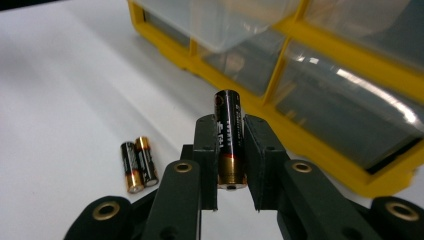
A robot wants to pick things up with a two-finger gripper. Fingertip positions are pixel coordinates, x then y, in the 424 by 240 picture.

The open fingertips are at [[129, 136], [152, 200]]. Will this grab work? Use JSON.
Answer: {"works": true}

